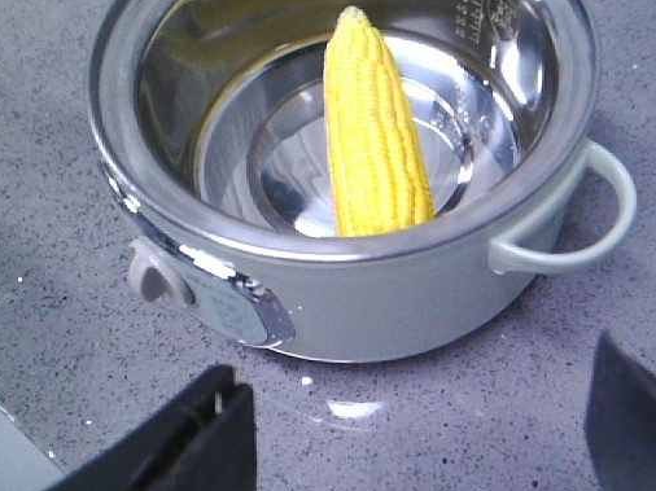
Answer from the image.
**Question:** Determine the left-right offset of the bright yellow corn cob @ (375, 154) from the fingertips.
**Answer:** Something like 1.9cm to the left.

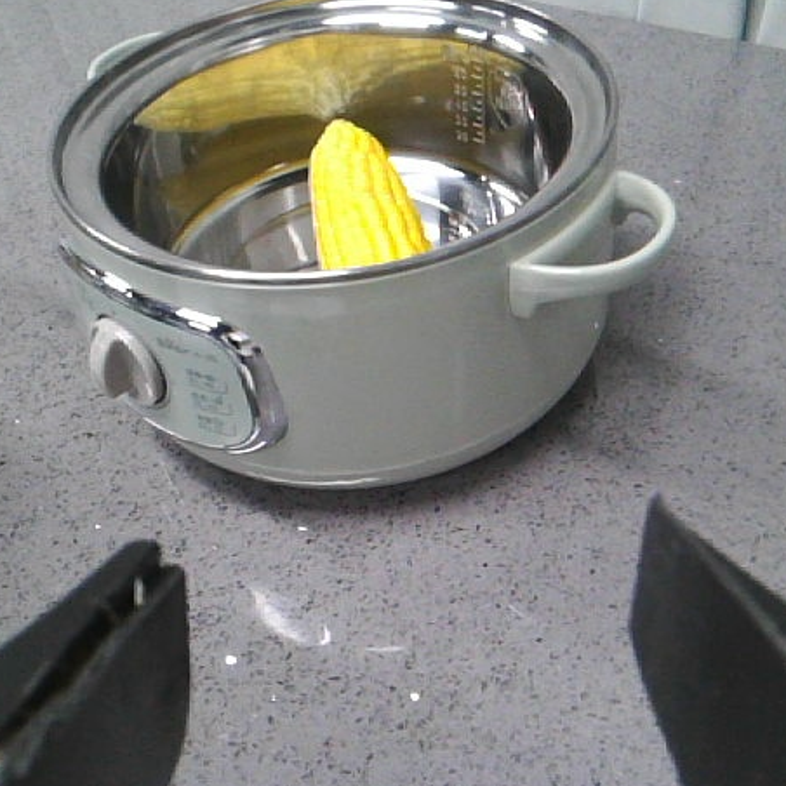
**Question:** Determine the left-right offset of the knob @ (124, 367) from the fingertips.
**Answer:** Something like 10.6cm to the left.

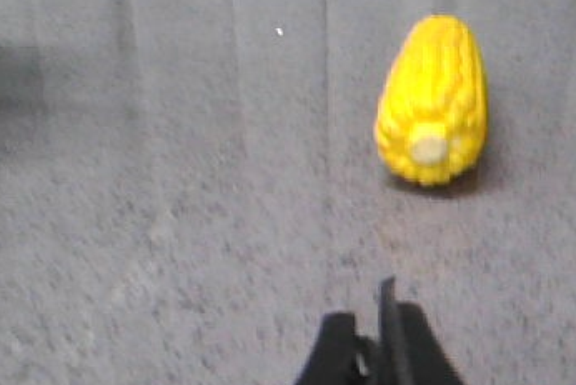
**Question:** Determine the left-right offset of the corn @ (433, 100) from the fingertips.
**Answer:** Something like 2.8cm to the right.

